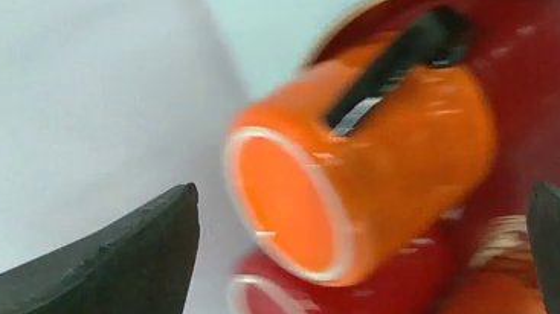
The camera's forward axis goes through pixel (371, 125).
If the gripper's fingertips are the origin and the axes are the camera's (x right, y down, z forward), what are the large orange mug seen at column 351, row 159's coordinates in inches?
(-0.1, -0.2, 2.4)

